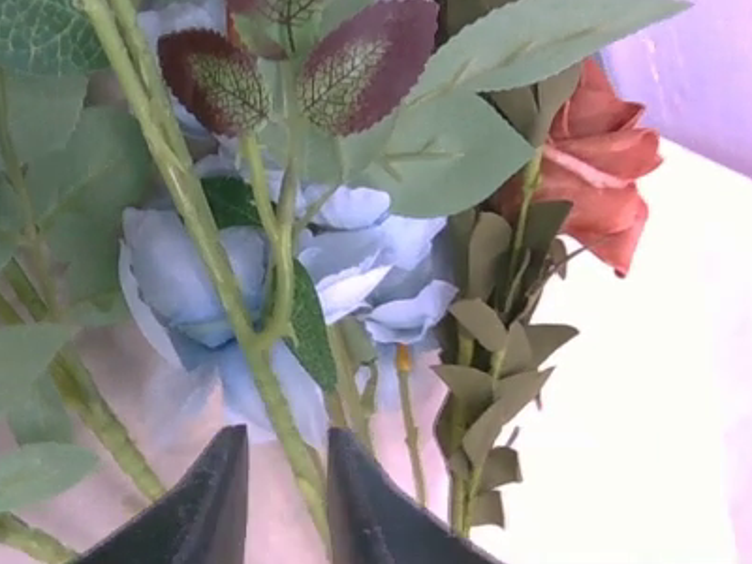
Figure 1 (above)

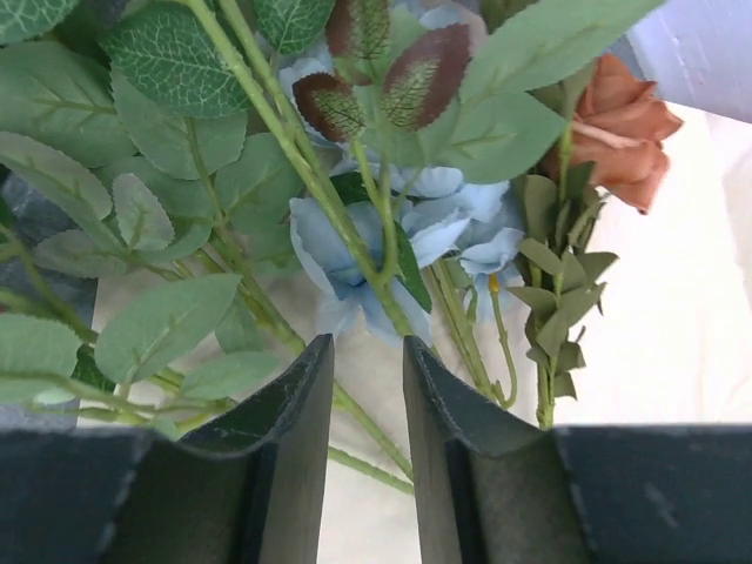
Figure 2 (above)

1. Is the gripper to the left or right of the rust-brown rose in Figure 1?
left
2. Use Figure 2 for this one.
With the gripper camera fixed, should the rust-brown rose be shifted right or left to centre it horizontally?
left
